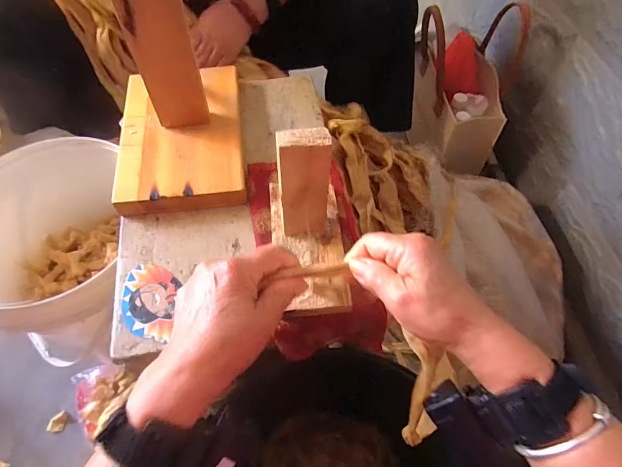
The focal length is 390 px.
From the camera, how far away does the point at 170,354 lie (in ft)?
0.853

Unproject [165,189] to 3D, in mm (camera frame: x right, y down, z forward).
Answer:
(-157, -47, 421)

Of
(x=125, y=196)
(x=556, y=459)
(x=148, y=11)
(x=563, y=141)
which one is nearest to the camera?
(x=556, y=459)

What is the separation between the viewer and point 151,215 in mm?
429

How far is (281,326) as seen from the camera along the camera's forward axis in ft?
1.229

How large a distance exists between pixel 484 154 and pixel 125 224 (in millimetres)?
731

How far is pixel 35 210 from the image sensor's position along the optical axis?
69.2cm

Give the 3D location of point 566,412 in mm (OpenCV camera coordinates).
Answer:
(159, 111, 244)

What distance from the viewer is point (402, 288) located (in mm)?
269

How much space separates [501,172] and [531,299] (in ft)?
1.459

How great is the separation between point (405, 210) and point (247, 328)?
545 mm

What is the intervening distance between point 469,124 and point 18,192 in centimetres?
83.6

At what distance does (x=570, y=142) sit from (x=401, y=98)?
34.9 cm

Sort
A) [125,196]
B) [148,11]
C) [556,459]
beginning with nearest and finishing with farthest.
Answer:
[556,459] → [148,11] → [125,196]

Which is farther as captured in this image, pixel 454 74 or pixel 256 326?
pixel 454 74

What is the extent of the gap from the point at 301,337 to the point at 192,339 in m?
0.161

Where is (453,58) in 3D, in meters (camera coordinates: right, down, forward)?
(0.307, -0.377, 0.846)

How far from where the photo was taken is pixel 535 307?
672mm

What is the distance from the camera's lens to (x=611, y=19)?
0.659m

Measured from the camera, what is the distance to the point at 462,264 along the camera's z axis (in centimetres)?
68.2

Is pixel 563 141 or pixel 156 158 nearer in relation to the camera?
pixel 156 158

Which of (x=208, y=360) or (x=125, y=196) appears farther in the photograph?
(x=125, y=196)

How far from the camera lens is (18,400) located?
2.482 ft
